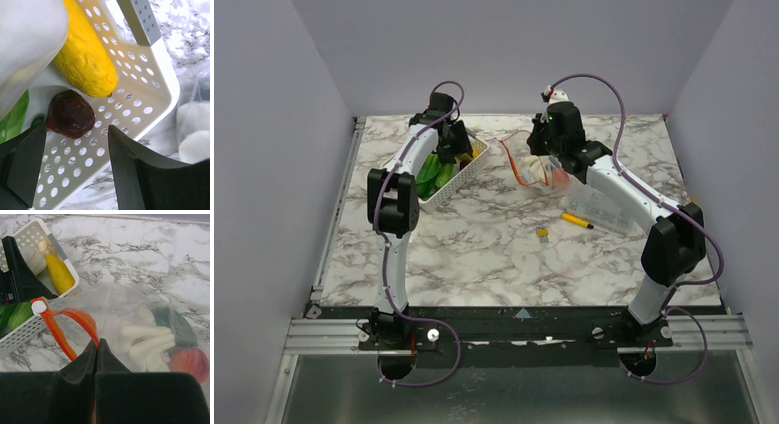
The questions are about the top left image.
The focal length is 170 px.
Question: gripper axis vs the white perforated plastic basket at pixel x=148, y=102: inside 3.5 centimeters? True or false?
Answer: False.

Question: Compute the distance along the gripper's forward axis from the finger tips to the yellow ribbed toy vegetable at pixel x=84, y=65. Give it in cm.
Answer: 3.8

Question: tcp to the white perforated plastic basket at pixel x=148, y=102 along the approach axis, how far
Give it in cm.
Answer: 2.7

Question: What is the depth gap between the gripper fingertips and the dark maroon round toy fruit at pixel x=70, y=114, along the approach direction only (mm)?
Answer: 21

